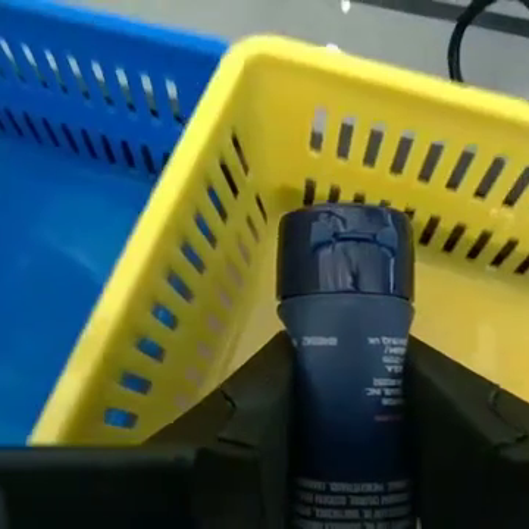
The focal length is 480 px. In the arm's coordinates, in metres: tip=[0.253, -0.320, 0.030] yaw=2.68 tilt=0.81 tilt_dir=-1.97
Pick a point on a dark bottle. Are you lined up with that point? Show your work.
Dark bottle: pixel (346, 353)
Where the gripper would land if it went straight down: (341, 350)
Error right in the picture ~ 0.000 m
Error up in the picture ~ -0.007 m
Picture right, in the arm's axes = (cos(yaw), sin(yaw)) = (cos(2.68), sin(2.68)) = (-0.895, 0.445)
Picture up, in the arm's axes = (-sin(yaw), cos(yaw)) = (-0.445, -0.895)
Move = error right * picture right + error up * picture up = 0.000 * (-0.895, 0.445) + (-0.007) * (-0.445, -0.895) = (0.003, 0.006) m
Goal = tip + move = (0.253, -0.320) + (0.003, 0.006) = (0.256, -0.314) m
Length of the move = sqrt(0.003**2 + 0.006**2) = 0.007 m
Lined up (within 0.02 m)? 0.007 < 0.02, so yes
